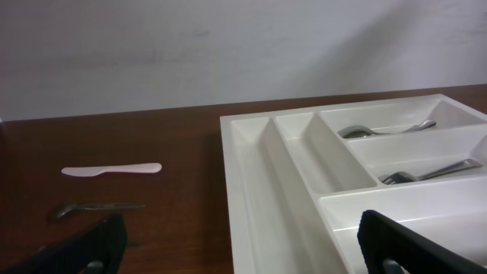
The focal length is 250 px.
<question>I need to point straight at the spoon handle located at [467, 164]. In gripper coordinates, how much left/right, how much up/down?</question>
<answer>34 cm right; 13 cm down.</answer>
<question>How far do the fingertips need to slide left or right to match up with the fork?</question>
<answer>22 cm right.</answer>
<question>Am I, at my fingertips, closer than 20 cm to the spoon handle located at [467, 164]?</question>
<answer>Nope.</answer>
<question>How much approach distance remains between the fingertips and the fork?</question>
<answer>21 cm.</answer>
